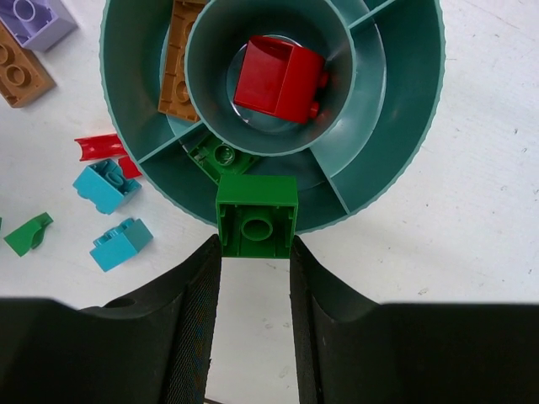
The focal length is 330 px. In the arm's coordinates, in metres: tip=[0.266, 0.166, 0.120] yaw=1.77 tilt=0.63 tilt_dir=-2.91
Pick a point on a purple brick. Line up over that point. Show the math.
Purple brick: at (38, 23)
Where the gripper would land: (255, 243)
Offset right in the image ≈ -0.145 m
Offset up in the image ≈ 0.113 m
Image right, in the arm's axes = (cos(yaw), sin(yaw)) = (cos(1.77), sin(1.77)) = (-0.198, 0.980)
Image up, in the arm's axes = (-sin(yaw), cos(yaw)) = (-0.980, -0.198)
Move = offset right × image right + offset up × image up = -0.145 × (-0.198, 0.980) + 0.113 × (-0.980, -0.198) = (-0.082, -0.164) m
Target = tip + move = (0.266, 0.166) + (-0.082, -0.164) = (0.184, 0.002) m
Length of the move = √((-0.082)² + (-0.164)²) = 0.183 m
Lined up before the move (within 0.02 m)? 0.183 ≥ 0.02, so no
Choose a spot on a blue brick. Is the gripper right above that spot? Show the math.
Blue brick: at (102, 184)
Where the gripper would land: (255, 243)
Offset right in the image ≈ -0.110 m
Offset up in the image ≈ 0.010 m
Image right, in the arm's axes = (cos(yaw), sin(yaw)) = (cos(1.77), sin(1.77)) = (-0.198, 0.980)
Image up, in the arm's axes = (-sin(yaw), cos(yaw)) = (-0.980, -0.198)
Move = offset right × image right + offset up × image up = -0.110 × (-0.198, 0.980) + 0.010 × (-0.980, -0.198) = (0.012, -0.110) m
Target = tip + move = (0.266, 0.166) + (0.012, -0.110) = (0.278, 0.056) m
Length of the move = √(0.012² + (-0.110)²) = 0.111 m
Lined up (within 0.02 m)? 0.111 ≥ 0.02, so no
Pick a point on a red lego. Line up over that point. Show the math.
Red lego: at (281, 76)
Where the gripper would land: (255, 243)
Offset right in the image ≈ 0.011 m
Offset up in the image ≈ 0.073 m
Image right, in the arm's axes = (cos(yaw), sin(yaw)) = (cos(1.77), sin(1.77)) = (-0.198, 0.980)
Image up, in the arm's axes = (-sin(yaw), cos(yaw)) = (-0.980, -0.198)
Move = offset right × image right + offset up × image up = 0.011 × (-0.198, 0.980) + 0.073 × (-0.980, -0.198) = (-0.074, -0.004) m
Target = tip + move = (0.266, 0.166) + (-0.074, -0.004) = (0.192, 0.162) m
Length of the move = √((-0.074)² + (-0.004)²) = 0.074 m
Lined up before the move (within 0.02 m)? 0.074 ≥ 0.02, so no
